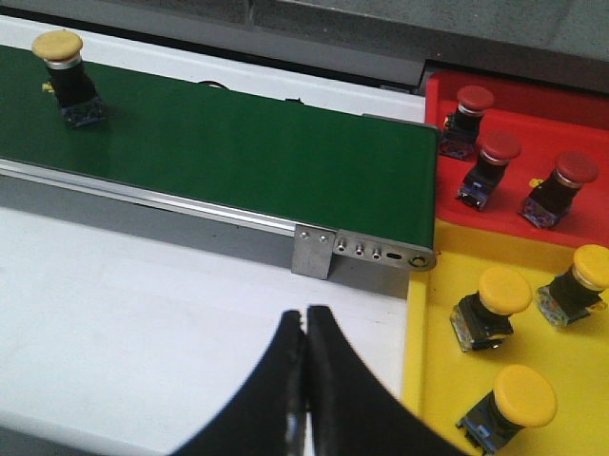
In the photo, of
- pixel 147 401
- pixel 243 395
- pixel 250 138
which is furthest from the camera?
pixel 250 138

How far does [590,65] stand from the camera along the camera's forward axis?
522 millimetres

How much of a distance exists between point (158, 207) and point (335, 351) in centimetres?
32.9

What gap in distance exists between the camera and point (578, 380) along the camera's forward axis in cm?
37.4

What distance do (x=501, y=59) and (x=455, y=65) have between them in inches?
2.07

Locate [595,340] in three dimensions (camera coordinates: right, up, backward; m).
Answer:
(0.247, -0.104, -0.398)

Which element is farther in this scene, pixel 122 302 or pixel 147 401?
pixel 122 302

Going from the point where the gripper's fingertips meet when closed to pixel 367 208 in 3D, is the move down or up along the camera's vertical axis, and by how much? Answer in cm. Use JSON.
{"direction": "up", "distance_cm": 3.9}

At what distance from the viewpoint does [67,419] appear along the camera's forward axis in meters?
0.33

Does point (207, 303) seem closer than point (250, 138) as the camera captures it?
Yes

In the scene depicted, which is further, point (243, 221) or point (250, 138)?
point (250, 138)

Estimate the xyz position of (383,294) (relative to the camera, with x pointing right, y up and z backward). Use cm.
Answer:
(7.2, -6.9, -41.6)

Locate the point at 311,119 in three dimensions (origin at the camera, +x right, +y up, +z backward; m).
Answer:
(0.010, 0.095, -0.454)

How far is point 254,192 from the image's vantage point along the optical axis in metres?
0.39

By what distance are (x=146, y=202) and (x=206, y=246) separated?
0.07 metres

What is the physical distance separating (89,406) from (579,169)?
44.2cm

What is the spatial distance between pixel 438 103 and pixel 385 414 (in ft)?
1.79

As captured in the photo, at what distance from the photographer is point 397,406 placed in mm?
72

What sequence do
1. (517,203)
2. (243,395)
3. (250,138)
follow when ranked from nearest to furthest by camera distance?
(243,395) → (250,138) → (517,203)

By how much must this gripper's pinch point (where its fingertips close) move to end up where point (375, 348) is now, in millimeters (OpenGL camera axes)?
(57, -75, -266)

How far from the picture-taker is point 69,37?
392mm

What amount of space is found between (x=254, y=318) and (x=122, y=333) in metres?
0.10

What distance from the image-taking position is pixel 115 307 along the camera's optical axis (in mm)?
391

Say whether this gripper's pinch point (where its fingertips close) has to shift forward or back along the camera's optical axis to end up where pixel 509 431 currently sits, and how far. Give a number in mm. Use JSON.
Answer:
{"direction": "forward", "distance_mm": 188}

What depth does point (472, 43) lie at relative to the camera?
536 mm

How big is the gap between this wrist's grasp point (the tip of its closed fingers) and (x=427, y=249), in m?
0.26

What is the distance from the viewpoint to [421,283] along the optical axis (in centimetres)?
38.9
